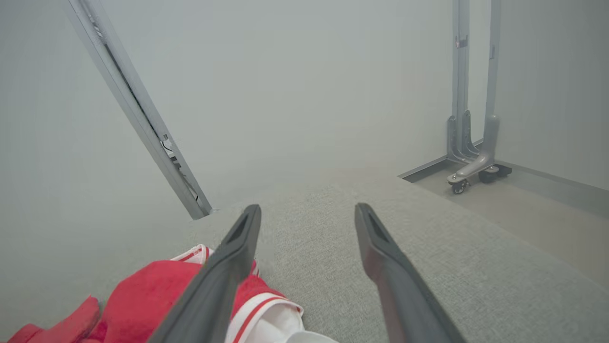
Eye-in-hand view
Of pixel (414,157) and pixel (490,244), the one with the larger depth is pixel (414,157).
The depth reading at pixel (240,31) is 60.7 cm.
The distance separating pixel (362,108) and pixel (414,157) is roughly 33.2 cm.
